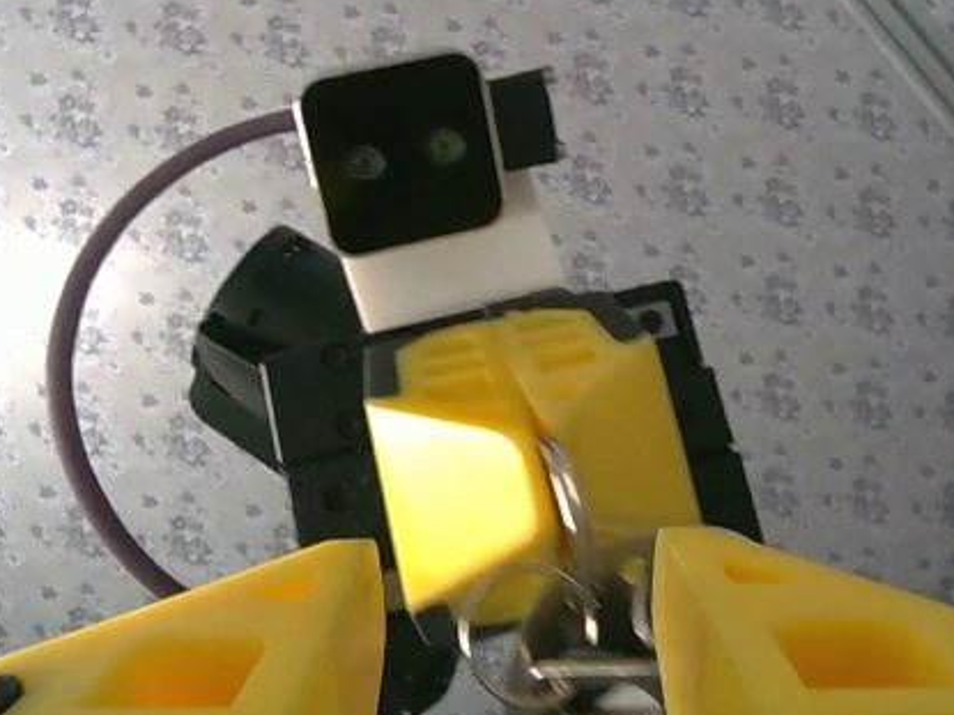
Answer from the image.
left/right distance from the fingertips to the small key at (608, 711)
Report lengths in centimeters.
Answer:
right 1.3 centimeters
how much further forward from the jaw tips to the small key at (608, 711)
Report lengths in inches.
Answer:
approx. 0.6 inches
